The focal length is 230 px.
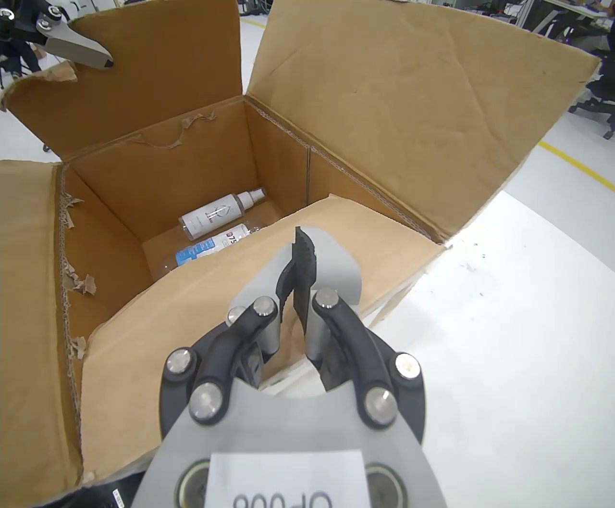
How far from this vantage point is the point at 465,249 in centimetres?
32.9

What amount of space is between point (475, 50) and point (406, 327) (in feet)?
0.865

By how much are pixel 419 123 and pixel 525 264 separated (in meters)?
0.308

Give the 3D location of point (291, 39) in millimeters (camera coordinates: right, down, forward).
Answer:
(-6, -217, 229)

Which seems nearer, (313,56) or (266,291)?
(266,291)

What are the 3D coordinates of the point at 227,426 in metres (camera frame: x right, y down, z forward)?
(-0.017, 0.044, 0.056)

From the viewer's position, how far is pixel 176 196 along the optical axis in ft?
1.110

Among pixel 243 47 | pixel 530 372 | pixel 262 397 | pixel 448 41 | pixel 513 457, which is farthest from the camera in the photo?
pixel 243 47

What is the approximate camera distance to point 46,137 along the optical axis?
0.215 m

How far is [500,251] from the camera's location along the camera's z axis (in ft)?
1.062

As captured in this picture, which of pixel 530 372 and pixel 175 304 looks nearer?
pixel 175 304

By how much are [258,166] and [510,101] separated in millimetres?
319

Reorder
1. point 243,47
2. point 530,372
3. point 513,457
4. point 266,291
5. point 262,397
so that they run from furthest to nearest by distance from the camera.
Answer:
1. point 243,47
2. point 530,372
3. point 513,457
4. point 266,291
5. point 262,397

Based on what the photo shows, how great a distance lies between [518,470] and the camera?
0.623ft

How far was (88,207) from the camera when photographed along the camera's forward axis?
24.6 cm

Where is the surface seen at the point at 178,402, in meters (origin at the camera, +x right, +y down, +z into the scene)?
(-0.033, 0.043, 0.062)

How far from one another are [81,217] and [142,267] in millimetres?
105

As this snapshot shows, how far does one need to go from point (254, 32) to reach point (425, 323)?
4.294 m

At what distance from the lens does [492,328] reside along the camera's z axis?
0.872 ft

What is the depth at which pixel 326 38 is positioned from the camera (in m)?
0.198

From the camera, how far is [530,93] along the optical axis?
0.363 feet

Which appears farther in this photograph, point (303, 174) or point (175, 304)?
point (303, 174)

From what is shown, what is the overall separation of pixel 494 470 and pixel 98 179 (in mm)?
528
